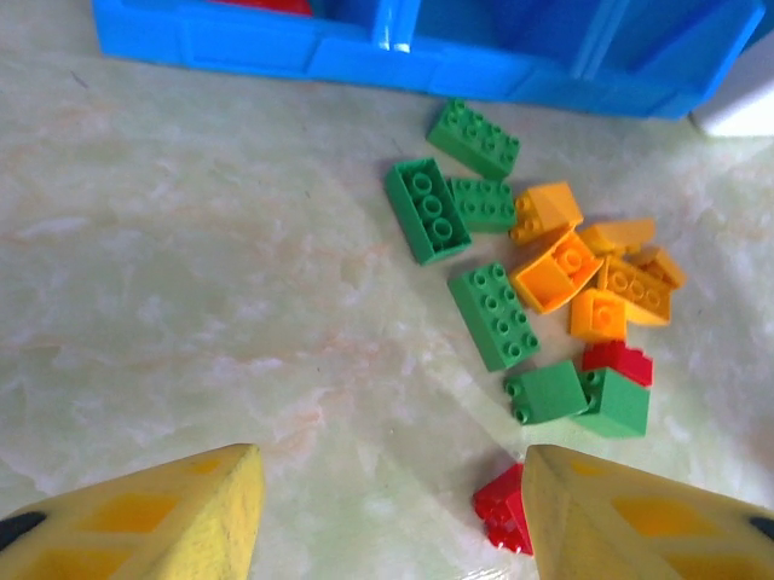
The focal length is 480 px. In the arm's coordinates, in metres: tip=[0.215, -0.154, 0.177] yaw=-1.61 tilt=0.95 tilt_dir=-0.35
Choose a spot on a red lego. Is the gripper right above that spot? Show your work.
Red lego: at (613, 355)
Going straight down, the gripper lands at: (265, 458)
Gap right in the picture ~ 0.214 m
Gap up in the picture ~ 0.069 m
Picture right, in the arm's axes = (cos(yaw), sin(yaw)) = (cos(-1.61), sin(-1.61)) = (-0.039, -0.999)
Picture up, in the arm's axes = (-sin(yaw), cos(yaw)) = (0.999, -0.039)
Move = gap right * picture right + gap up * picture up = 0.214 * (-0.039, -0.999) + 0.069 * (0.999, -0.039) = (0.061, -0.216) m
Goal = tip + move = (0.215, -0.154) + (0.061, -0.216) = (0.276, -0.370) m
Length of the move = sqrt(0.061**2 + (-0.216)**2) = 0.224 m
Lined up (within 0.02 m)? 0.224 >= 0.02, so no
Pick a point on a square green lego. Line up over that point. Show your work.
Square green lego: at (617, 413)
Going straight down, the gripper lands at: (265, 458)
Gap right in the picture ~ 0.206 m
Gap up in the picture ~ 0.031 m
Picture right, in the arm's axes = (cos(yaw), sin(yaw)) = (cos(-1.61), sin(-1.61)) = (-0.039, -0.999)
Picture up, in the arm's axes = (-sin(yaw), cos(yaw)) = (0.999, -0.039)
Move = gap right * picture right + gap up * picture up = 0.206 * (-0.039, -0.999) + 0.031 * (0.999, -0.039) = (0.023, -0.207) m
Goal = tip + move = (0.215, -0.154) + (0.023, -0.207) = (0.238, -0.361) m
Length of the move = sqrt(0.023**2 + (-0.207)**2) = 0.208 m
Lined up to begin with (within 0.02 m)? 0.208 >= 0.02, so no
